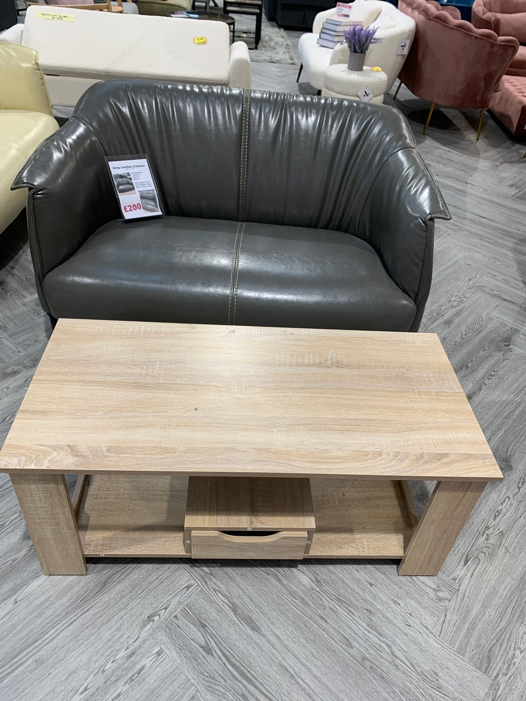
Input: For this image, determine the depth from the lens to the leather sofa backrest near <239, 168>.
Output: About 2.04 m
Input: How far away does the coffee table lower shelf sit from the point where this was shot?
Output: About 1.59 m
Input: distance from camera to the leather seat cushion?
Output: About 1.79 m
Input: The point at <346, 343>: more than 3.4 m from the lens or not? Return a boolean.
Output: False
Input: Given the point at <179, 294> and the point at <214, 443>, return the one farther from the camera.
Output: The point at <179, 294>
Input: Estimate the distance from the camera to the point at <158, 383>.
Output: About 1.44 m
